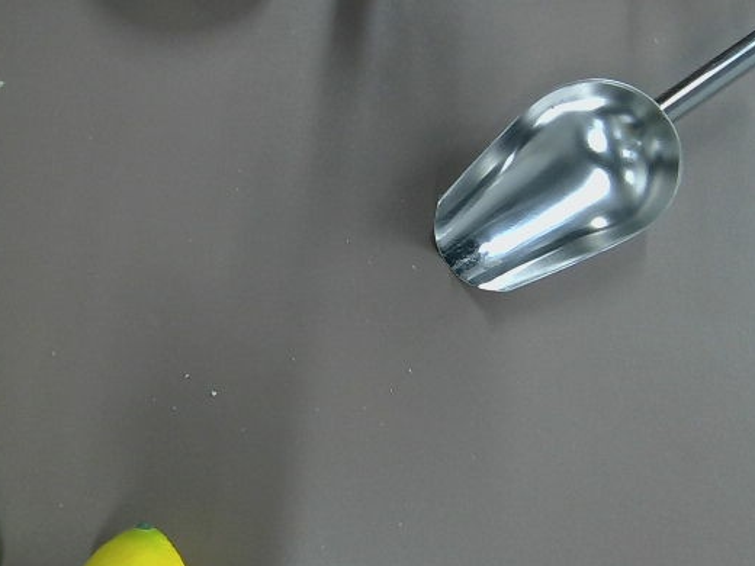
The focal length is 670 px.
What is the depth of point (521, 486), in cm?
39.0
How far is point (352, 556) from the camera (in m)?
0.38
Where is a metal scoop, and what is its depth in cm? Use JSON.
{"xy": [581, 173], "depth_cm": 40.2}
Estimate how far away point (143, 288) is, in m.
0.41
